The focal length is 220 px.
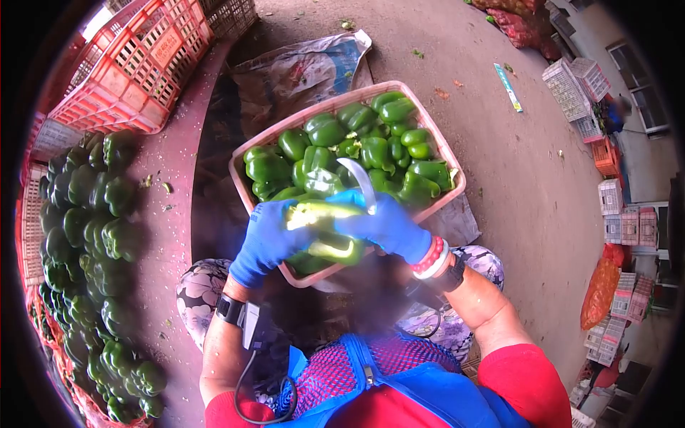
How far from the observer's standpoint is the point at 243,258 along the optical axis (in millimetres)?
272

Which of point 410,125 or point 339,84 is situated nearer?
point 410,125

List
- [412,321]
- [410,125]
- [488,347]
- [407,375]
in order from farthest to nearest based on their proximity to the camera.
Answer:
1. [410,125]
2. [412,321]
3. [488,347]
4. [407,375]

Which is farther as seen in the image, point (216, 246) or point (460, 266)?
point (216, 246)

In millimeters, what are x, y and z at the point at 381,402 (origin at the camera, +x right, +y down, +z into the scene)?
(33, 183, 176)

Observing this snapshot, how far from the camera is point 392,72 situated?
801 mm

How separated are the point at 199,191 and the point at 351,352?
2.202 feet

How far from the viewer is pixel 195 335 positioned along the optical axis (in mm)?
264

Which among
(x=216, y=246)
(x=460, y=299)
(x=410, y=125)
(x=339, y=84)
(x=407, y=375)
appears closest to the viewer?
(x=407, y=375)

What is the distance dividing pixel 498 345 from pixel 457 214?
68.3 cm

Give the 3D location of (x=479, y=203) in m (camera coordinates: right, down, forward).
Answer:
(0.577, -0.111, 0.851)

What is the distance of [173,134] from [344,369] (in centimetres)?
56.6

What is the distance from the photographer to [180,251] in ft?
1.148

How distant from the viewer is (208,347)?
0.757 ft

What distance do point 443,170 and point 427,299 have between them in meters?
0.337

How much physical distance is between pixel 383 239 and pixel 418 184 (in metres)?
0.229

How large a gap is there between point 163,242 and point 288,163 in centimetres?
34.1

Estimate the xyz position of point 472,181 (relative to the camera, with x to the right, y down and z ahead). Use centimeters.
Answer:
(53.6, -20.5, 84.1)

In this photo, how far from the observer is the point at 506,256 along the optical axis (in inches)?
34.34

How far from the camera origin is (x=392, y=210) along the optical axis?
0.301 metres

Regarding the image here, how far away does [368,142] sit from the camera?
0.483 m

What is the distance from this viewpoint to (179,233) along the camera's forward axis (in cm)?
35.1
